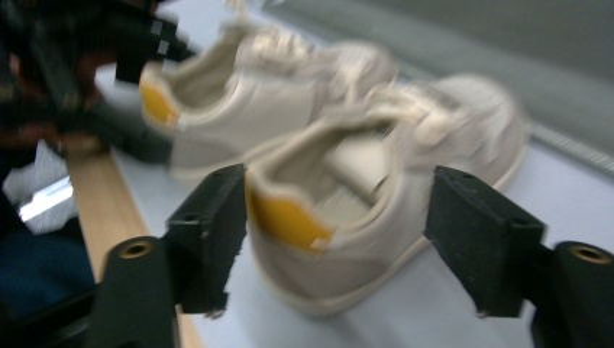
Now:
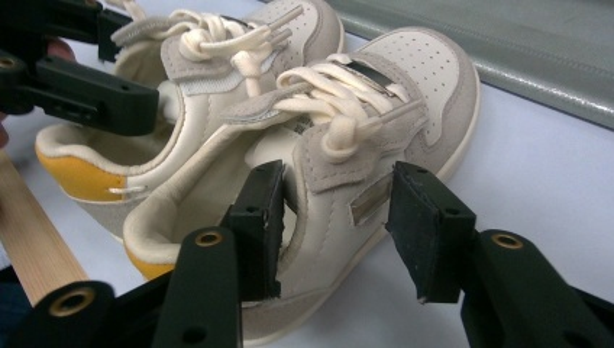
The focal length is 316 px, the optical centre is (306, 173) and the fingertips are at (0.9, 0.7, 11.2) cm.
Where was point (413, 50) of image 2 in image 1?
[473, 90]
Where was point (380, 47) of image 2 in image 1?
[446, 84]
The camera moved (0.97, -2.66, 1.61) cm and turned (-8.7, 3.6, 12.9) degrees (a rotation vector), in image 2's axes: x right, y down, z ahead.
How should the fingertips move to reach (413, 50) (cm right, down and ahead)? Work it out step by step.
In image 1: (473, 90)
Lens distortion: small
Without the rotation = (473, 90) rotated by (8.7, -3.6, -12.9) degrees = (429, 5)
Shift in y = 5 - 50 = -45 px
Pixels from centre = 5 - 173 = -168 px
Depth = (focal length · move down - pixels from centre · move ahead) / shift = (316 · (-2.66) - (-168) · 1.61) / (-45) = (-840.56 - (-270.48)) / (-45) = -570.08 / (-45) = 12.7 cm
Right of the camera = (x - centre x) · depth / focal length = (413 - 306) · 12.7 / 316 = 4.3 cm
Down from the camera = (y - centre y) · depth / focal length = (50 - 173) · 12.7 / 316 = -4.9 cm
From the fingertips = (right, down, depth) - fingertips = (4.3, -4.9, 12.7) - (0.9, 0.7, 11.2) = (3.4, -5.6, 1.5) cm
Between the fingers? no
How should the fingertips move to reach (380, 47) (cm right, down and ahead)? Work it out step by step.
In image 1: (446, 84)
Lens distortion: small
Without the rotation = (446, 84) rotated by (8.7, -3.6, -12.9) degrees = (401, 4)
Shift in y = 4 - 47 = -43 px
Pixels from centre = 4 - 173 = -169 px
Depth = (focal length · move down - pixels from centre · move ahead) / shift = (316 · (-2.66) - (-169) · 1.61) / (-43) = (-840.56 - (-272.09)) / (-43) = -568.47 / (-43) = 13.2 cm
Right of the camera = (x - centre x) · depth / focal length = (380 - 306) · 13.2 / 316 = 3.1 cm
Down from the camera = (y - centre y) · depth / focal length = (47 - 173) · 13.2 / 316 = -5.3 cm
From the fingertips = (right, down, depth) - fingertips = (3.1, -5.3, 13.2) - (0.9, 0.7, 11.2) = (2.2, -6.0, 2.0) cm
Between the fingers? no
